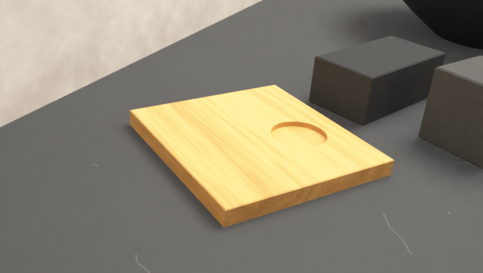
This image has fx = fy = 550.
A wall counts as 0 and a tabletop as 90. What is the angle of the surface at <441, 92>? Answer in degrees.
0
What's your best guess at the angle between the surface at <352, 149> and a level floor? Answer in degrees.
0
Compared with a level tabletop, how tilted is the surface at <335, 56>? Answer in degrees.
0
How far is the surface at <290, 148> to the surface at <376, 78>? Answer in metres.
0.075
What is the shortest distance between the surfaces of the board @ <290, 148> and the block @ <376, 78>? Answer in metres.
0.017
